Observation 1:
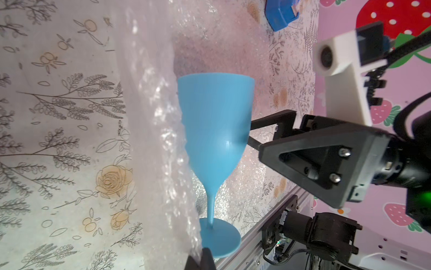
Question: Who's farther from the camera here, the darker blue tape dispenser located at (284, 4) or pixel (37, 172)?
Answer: The darker blue tape dispenser located at (284, 4)

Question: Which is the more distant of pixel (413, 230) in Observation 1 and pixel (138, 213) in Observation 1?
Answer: Pixel (413, 230) in Observation 1

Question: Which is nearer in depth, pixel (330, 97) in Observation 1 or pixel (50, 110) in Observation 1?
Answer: Pixel (50, 110) in Observation 1

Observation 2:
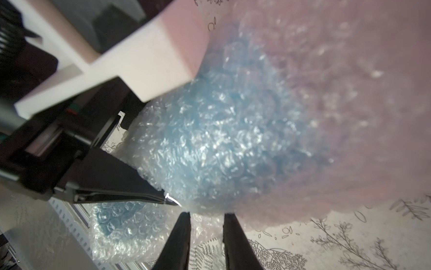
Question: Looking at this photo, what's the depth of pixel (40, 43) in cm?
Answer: ~6.1 cm

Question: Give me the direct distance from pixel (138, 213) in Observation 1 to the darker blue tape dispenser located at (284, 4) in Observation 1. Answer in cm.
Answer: ~37.4 cm

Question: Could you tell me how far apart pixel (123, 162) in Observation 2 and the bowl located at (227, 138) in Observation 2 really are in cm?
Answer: ~6.8 cm

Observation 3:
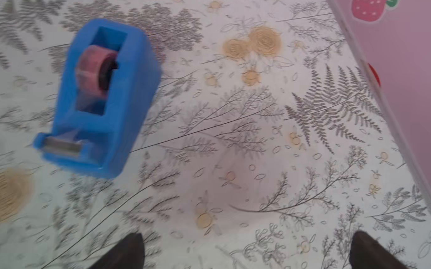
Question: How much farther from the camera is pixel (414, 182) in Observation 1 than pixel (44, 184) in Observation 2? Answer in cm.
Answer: 11.2 cm

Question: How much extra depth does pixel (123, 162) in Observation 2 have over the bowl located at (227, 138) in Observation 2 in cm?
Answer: ~3.1 cm

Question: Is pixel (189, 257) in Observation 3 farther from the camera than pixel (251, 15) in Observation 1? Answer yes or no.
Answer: No

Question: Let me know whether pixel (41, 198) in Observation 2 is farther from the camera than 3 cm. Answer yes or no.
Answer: Yes

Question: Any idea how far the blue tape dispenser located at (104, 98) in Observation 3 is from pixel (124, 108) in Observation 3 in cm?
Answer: ~1.9 cm

